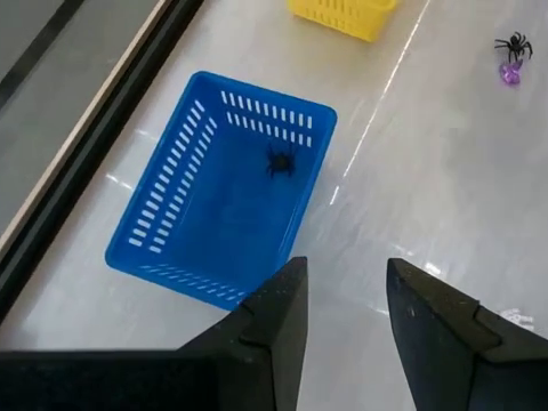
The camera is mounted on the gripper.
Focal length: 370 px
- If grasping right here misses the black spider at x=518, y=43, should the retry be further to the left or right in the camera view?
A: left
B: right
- B
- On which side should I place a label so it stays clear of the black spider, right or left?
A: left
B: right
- A
